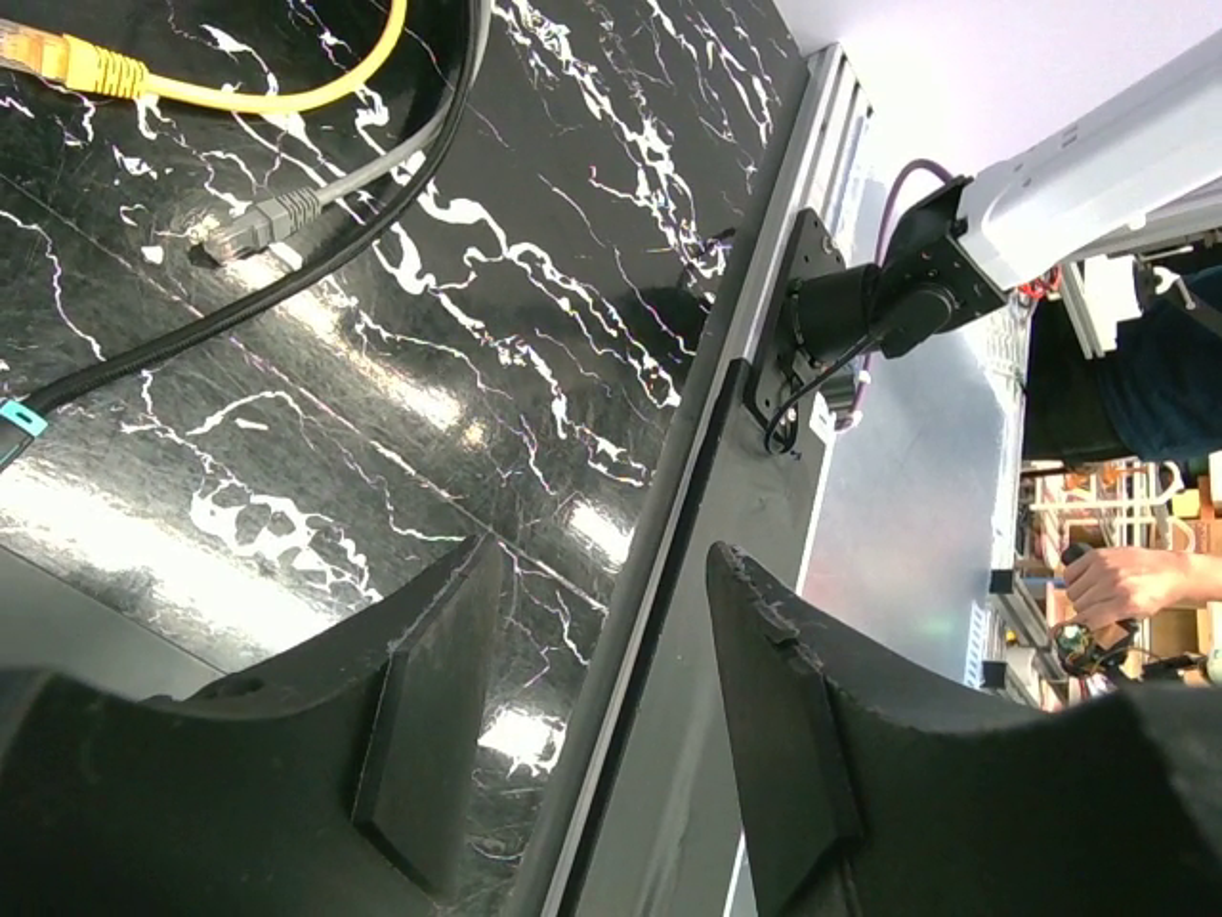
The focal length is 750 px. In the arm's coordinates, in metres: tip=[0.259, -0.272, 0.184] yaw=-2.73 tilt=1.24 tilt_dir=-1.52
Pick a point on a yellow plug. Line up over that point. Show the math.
Yellow plug: at (69, 62)
Where the gripper would land: (259, 586)
Error right in the image ≈ -0.083 m
Error up in the image ≈ 0.158 m
Image right, in the arm's axes = (cos(yaw), sin(yaw)) = (cos(-2.73), sin(-2.73)) = (-0.916, -0.400)
Image up, in the arm's axes = (-sin(yaw), cos(yaw)) = (0.400, -0.916)
Move = error right · image right + error up · image up = -0.083 · (-0.916, -0.400) + 0.158 · (0.400, -0.916) = (0.139, -0.112) m
Goal = tip + move = (0.259, -0.272) + (0.139, -0.112) = (0.398, -0.384) m
Distance to move = √(0.139² + (-0.112)²) = 0.179 m
Lined up already (within 0.02 m)? 0.179 ≥ 0.02, so no
